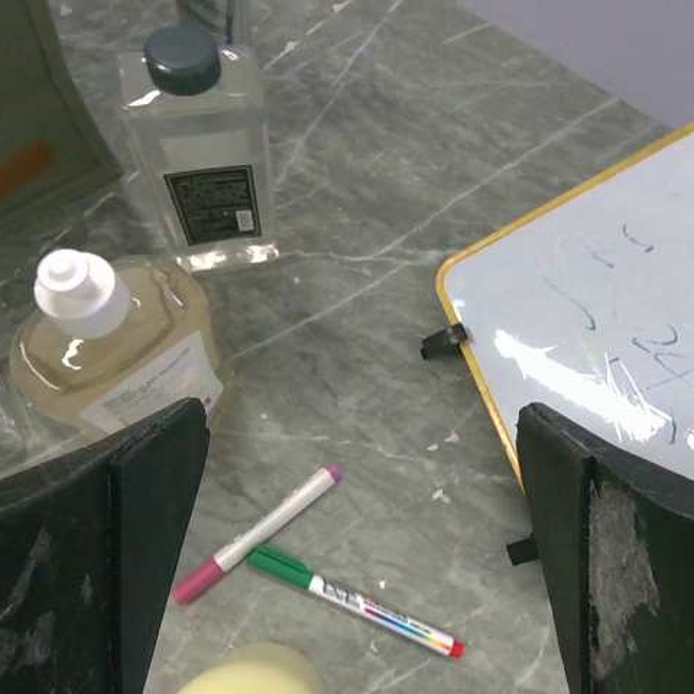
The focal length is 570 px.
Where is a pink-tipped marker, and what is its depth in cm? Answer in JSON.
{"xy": [204, 577], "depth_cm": 33.7}
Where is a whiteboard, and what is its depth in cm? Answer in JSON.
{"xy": [657, 304], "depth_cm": 35.0}
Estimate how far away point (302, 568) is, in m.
0.344
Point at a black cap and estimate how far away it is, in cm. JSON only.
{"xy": [181, 54], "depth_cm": 27.3}
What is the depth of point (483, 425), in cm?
40.5
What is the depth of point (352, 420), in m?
0.396
